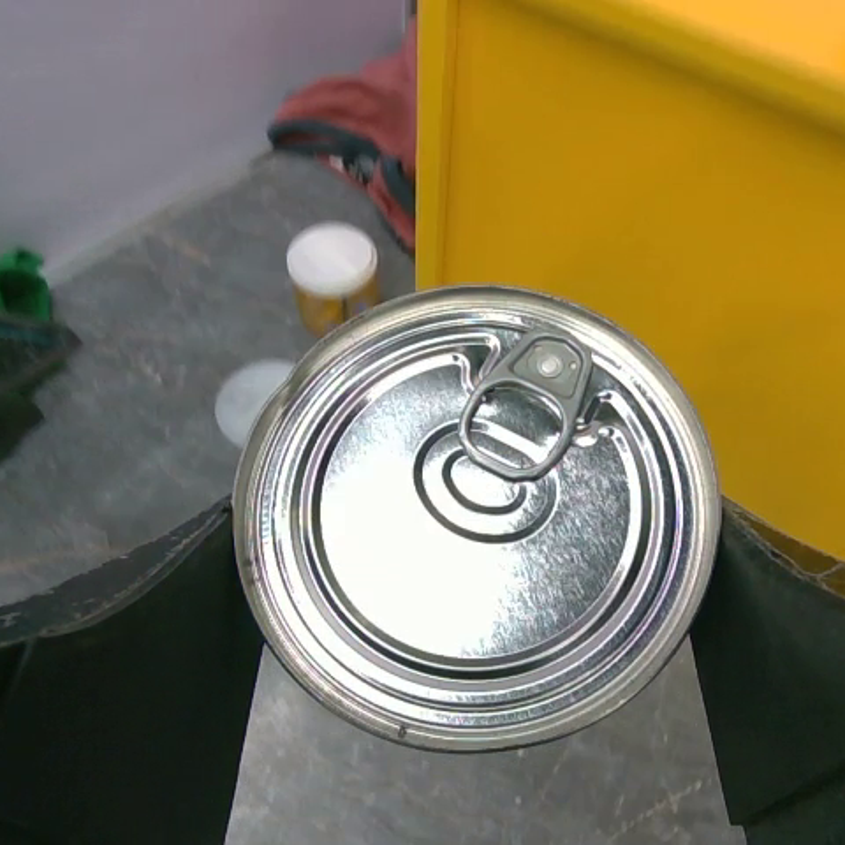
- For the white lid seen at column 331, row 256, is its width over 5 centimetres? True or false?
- True
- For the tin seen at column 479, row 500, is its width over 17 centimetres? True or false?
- False
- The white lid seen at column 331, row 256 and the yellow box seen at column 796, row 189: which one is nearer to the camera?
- The yellow box
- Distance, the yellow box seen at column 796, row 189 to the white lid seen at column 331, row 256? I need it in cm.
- ~35.5 centimetres
